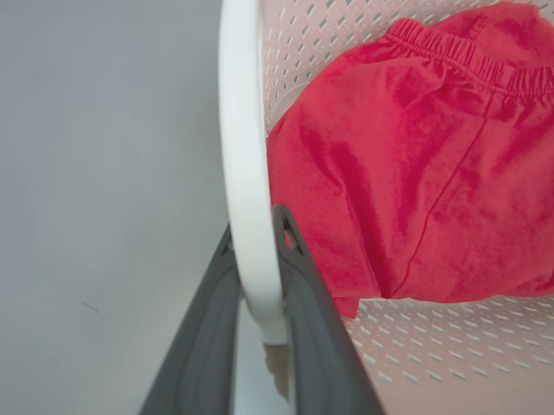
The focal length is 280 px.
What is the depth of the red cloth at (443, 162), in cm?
16.8
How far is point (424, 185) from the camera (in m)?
0.163
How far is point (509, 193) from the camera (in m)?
0.154
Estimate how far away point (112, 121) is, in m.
0.227
